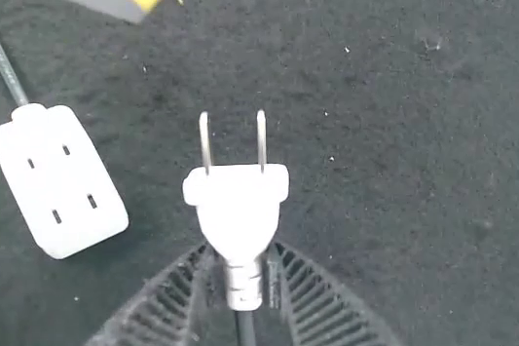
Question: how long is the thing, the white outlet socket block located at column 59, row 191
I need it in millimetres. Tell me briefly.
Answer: around 56 mm

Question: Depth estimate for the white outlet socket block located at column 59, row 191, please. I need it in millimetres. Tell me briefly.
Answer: Maybe 152 mm.

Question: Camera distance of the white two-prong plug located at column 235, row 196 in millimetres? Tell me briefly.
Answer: Close to 109 mm.

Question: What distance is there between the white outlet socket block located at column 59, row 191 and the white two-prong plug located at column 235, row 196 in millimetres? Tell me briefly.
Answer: roughly 77 mm

